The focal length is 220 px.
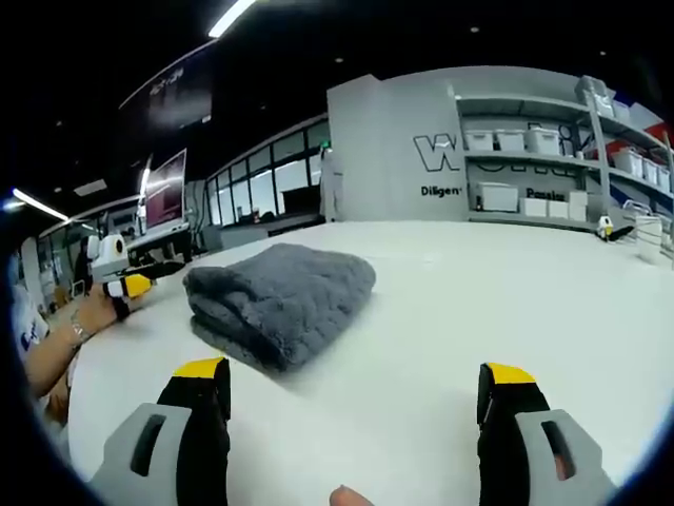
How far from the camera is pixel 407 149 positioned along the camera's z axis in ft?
7.852

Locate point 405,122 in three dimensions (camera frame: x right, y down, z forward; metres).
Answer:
(0.685, -1.736, 2.279)

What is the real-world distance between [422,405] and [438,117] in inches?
112.15

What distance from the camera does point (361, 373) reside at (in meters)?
0.153

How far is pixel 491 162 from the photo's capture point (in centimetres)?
190.6

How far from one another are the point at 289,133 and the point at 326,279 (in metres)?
4.657

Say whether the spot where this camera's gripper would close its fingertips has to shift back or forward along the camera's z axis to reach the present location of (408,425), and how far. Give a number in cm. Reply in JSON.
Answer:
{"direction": "back", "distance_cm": 2.5}

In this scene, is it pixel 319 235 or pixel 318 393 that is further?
pixel 319 235

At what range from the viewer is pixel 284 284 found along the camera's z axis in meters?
0.186

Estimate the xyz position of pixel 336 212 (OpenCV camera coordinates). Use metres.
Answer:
(-0.174, -0.654, 2.768)

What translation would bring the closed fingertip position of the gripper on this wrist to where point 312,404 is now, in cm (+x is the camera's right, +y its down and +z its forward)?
(-3.7, 3.8, -0.2)

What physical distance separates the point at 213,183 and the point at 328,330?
6.946 meters

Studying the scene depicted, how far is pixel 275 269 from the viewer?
22.4 cm

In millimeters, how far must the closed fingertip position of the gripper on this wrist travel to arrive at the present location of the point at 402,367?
46

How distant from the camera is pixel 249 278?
182mm

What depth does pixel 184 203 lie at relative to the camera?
0.527 meters

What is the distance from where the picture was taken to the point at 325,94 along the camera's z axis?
2.729 m

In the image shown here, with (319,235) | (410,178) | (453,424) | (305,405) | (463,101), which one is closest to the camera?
(453,424)

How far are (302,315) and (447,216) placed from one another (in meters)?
2.606

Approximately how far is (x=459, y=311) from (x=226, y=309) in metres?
0.237

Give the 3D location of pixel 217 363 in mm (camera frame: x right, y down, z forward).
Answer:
(-65, 49, 87)

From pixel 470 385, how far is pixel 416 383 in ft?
0.130

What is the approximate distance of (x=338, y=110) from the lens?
2.500 metres

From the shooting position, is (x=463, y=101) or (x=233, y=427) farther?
(x=463, y=101)

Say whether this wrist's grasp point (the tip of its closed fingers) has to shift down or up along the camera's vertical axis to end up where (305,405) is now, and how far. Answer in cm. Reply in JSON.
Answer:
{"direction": "down", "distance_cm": 3.9}

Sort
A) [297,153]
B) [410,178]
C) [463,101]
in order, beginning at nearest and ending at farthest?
[463,101] → [410,178] → [297,153]

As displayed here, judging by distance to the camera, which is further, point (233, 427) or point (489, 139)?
point (489, 139)
